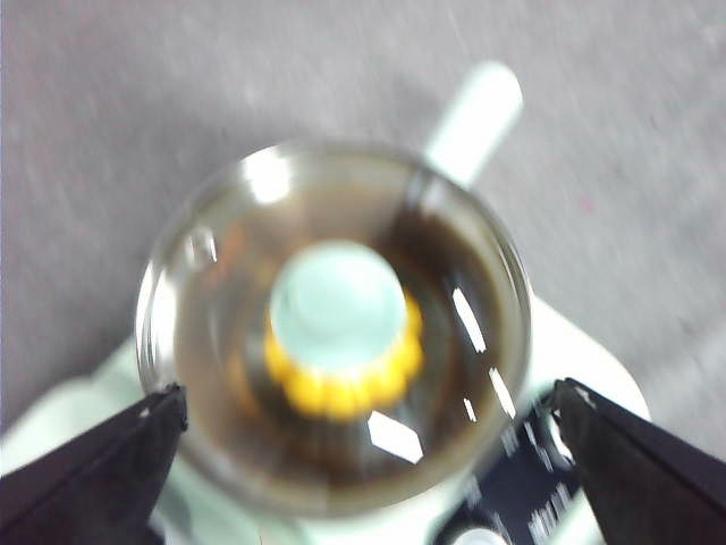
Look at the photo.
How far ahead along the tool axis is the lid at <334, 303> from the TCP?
0.048 m

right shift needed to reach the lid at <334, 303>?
no

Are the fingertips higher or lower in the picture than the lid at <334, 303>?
lower

